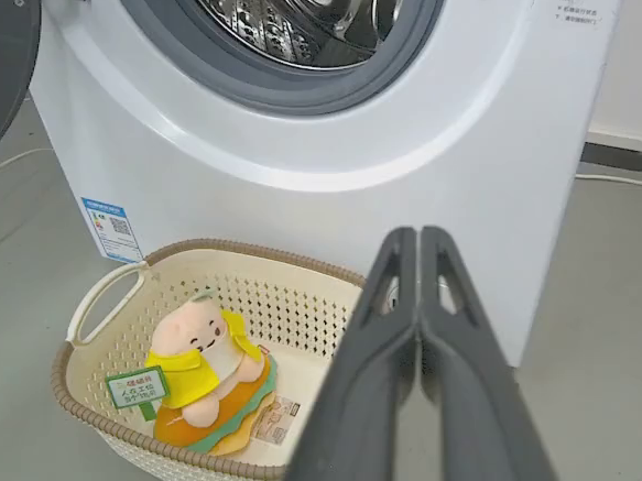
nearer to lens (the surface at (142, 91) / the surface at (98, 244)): surface at (142, 91)
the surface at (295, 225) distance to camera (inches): 24.7
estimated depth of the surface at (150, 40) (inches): 22.4
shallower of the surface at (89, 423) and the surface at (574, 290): surface at (89, 423)
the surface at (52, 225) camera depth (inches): 38.2
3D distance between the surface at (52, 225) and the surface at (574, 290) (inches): 33.4
